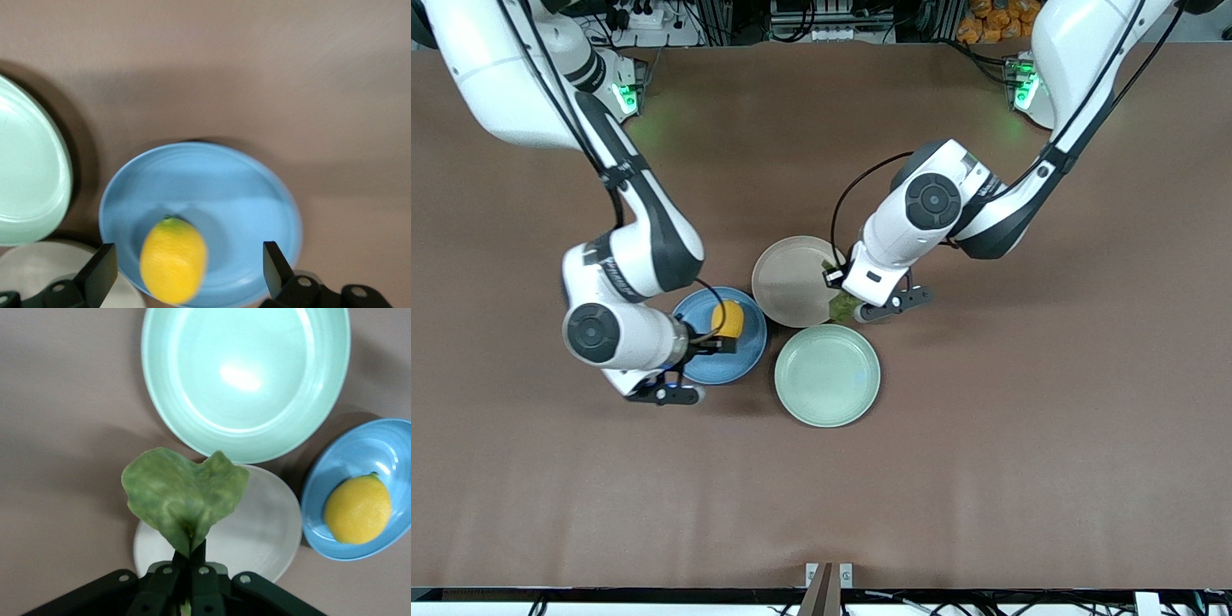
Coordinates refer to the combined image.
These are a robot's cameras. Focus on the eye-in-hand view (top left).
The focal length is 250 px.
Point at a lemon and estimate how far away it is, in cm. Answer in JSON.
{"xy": [173, 260], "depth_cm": 22.2}
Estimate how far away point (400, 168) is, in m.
0.227
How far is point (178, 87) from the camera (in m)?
0.229
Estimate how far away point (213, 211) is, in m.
0.257
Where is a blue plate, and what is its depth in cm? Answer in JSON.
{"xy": [244, 199], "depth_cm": 24.8}
